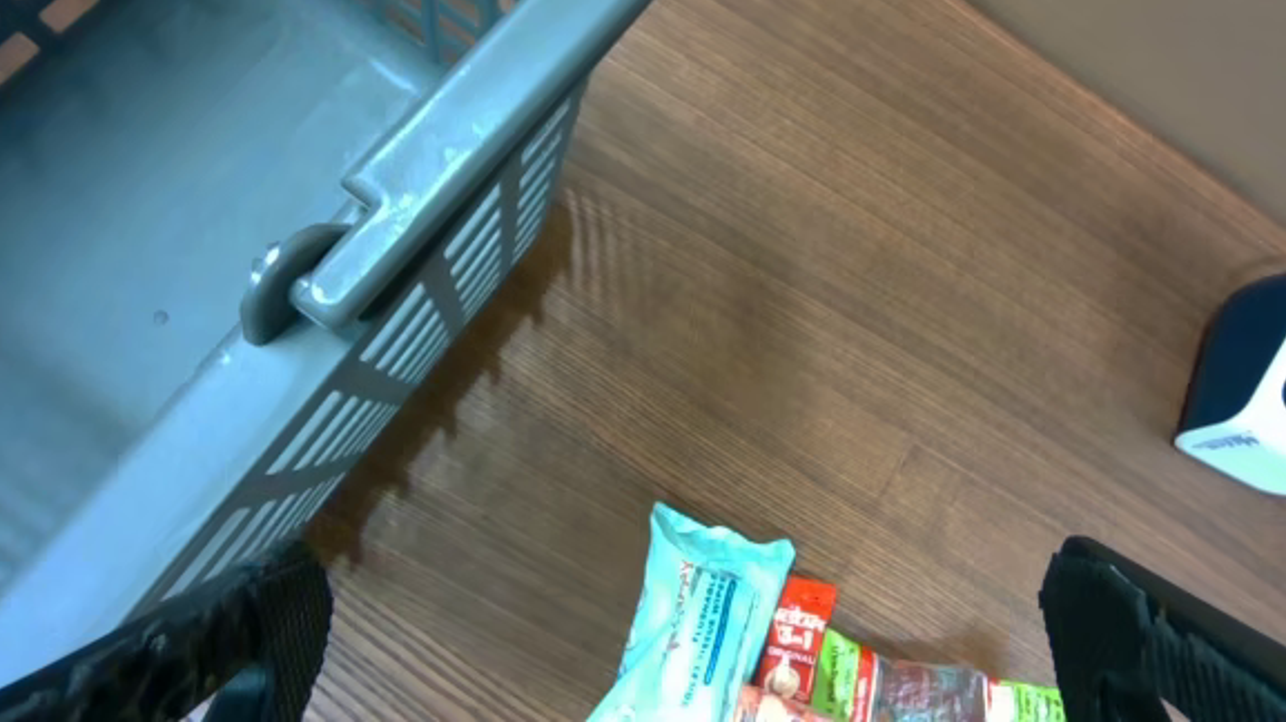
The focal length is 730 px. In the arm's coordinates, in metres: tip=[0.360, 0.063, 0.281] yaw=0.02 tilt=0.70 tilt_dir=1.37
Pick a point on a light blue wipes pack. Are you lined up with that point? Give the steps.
Light blue wipes pack: at (716, 576)
Spot straight below the gripper: (586, 512)
Gap right in the image ≈ 0.066 m
Gap up in the image ≈ -0.031 m
Image right, in the arm's axes = (cos(yaw), sin(yaw)) = (cos(0.02), sin(0.02)) = (1.000, 0.020)
Image up, in the arm's axes = (-sin(yaw), cos(yaw)) = (-0.020, 1.000)
Move = gap right × image right + gap up × image up = 0.066 × (1.000, 0.020) + (-0.031) × (-0.020, 1.000) = (0.067, -0.030) m
New position = tip + move = (0.360, 0.063) + (0.067, -0.030) = (0.427, 0.033) m
Distance to move = √(0.067² + (-0.030)²) = 0.073 m
Lined up (within 0.02 m)? 0.073 ≥ 0.02, so no
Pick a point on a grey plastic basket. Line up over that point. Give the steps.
Grey plastic basket: at (221, 88)
Spot straight below the gripper: (586, 512)
Gap right in the image ≈ -0.194 m
Gap up in the image ≈ 0.208 m
Image right, in the arm's axes = (cos(yaw), sin(yaw)) = (cos(0.02), sin(0.02)) = (1.000, 0.020)
Image up, in the arm's axes = (-sin(yaw), cos(yaw)) = (-0.020, 1.000)
Move = gap right × image right + gap up × image up = -0.194 × (1.000, 0.020) + 0.208 × (-0.020, 1.000) = (-0.198, 0.204) m
New position = tip + move = (0.360, 0.063) + (-0.198, 0.204) = (0.162, 0.267) m
Distance to move = √((-0.198)² + 0.204²) = 0.284 m
Already lined up (within 0.02 m)? 0.284 ≥ 0.02, so no
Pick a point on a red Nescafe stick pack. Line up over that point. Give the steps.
Red Nescafe stick pack: at (805, 607)
Spot straight below the gripper: (586, 512)
Gap right in the image ≈ 0.117 m
Gap up in the image ≈ -0.049 m
Image right, in the arm's axes = (cos(yaw), sin(yaw)) = (cos(0.02), sin(0.02)) = (1.000, 0.020)
Image up, in the arm's axes = (-sin(yaw), cos(yaw)) = (-0.020, 1.000)
Move = gap right × image right + gap up × image up = 0.117 × (1.000, 0.020) + (-0.049) × (-0.020, 1.000) = (0.118, -0.047) m
New position = tip + move = (0.360, 0.063) + (0.118, -0.047) = (0.478, 0.016) m
Distance to move = √(0.118² + (-0.047)²) = 0.127 m
Already lined up (within 0.02 m)? 0.127 ≥ 0.02, so no
